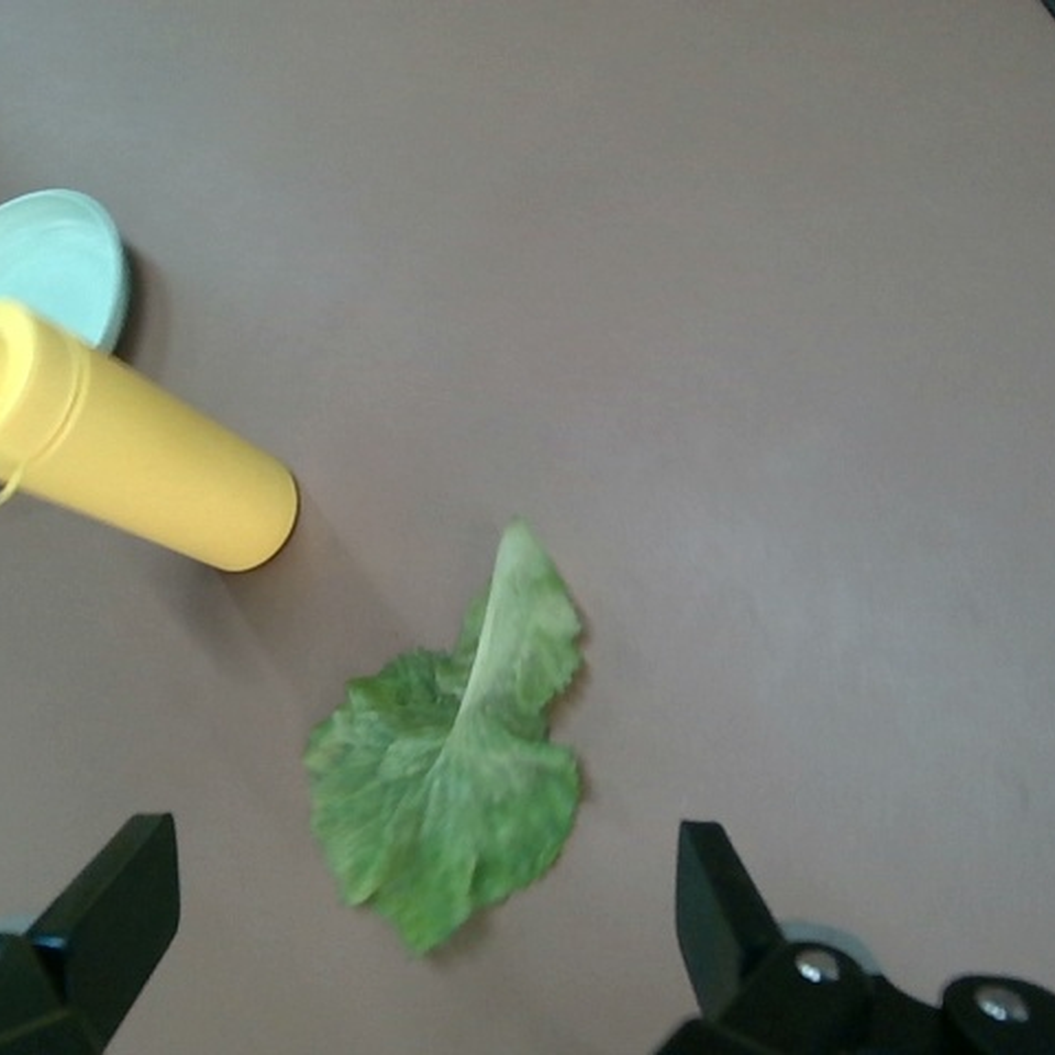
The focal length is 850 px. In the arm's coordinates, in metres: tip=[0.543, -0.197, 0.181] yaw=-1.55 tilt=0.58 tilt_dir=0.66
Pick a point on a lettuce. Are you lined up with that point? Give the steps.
Lettuce: pixel (451, 770)
Spot straight below the gripper: (639, 835)
Gap right in the image ≈ -0.071 m
Gap up in the image ≈ 0.026 m
Image right, in the arm's axes = (cos(yaw), sin(yaw)) = (cos(-1.55), sin(-1.55)) = (0.021, -1.000)
Image up, in the arm's axes = (-sin(yaw), cos(yaw)) = (1.000, 0.021)
Move = gap right * image right + gap up * image up = -0.071 * (0.021, -1.000) + 0.026 * (1.000, 0.021) = (0.025, 0.072) m
New position = tip + move = (0.543, -0.197) + (0.025, 0.072) = (0.568, -0.125) m
Length of the move = sqrt(0.025^2 + 0.072^2) = 0.076 m
Lined up (within 0.02 m)? 0.076 >= 0.02, so no
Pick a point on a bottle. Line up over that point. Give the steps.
Bottle: pixel (113, 440)
Spot straight below the gripper: (639, 835)
Gap right in the image ≈ -0.168 m
Gap up in the image ≈ 0.147 m
Image right, in the arm's axes = (cos(yaw), sin(yaw)) = (cos(-1.55), sin(-1.55)) = (0.021, -1.000)
Image up, in the arm's axes = (-sin(yaw), cos(yaw)) = (1.000, 0.021)
Move = gap right * image right + gap up * image up = -0.168 * (0.021, -1.000) + 0.147 * (1.000, 0.021) = (0.143, 0.171) m
New position = tip + move = (0.543, -0.197) + (0.143, 0.171) = (0.686, -0.026) m
Length of the move = sqrt(0.143^2 + 0.171^2) = 0.223 m
Lined up to begin with (within 0.02 m)? 0.223 >= 0.02, so no
